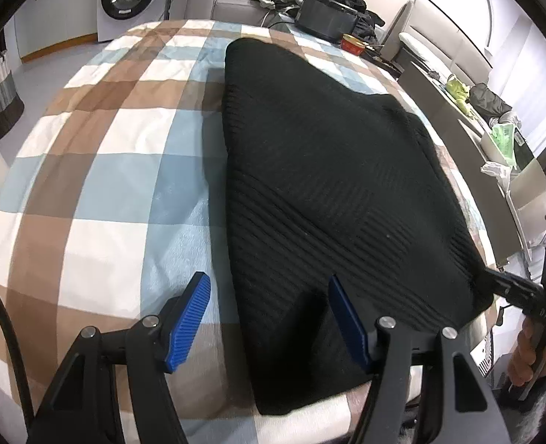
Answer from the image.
Prompt: Given the spot at pixel column 280, row 104 and the spot at pixel column 177, row 371, return the one farther from the camera.
Response: The spot at pixel column 280, row 104, it's more distant.

Prompt: Check whether the distance from the camera to the spot at pixel column 159, row 267 exceeds 6 cm. Write 1 for yes and 0 for no.
Response: 1

Prompt: The spot at pixel column 400, row 252 and the spot at pixel column 249, row 398: distance? In cm, please.
Response: My estimate is 16.3 cm.

Prompt: The spot at pixel column 249, row 398 — depth? In cm, please.
Response: Roughly 12.2 cm.

Prompt: Say whether the spot at pixel column 400, row 252 sits closer to the lens than the spot at pixel column 440, row 92 does. Write 1 for yes and 0 for no.
Response: 1

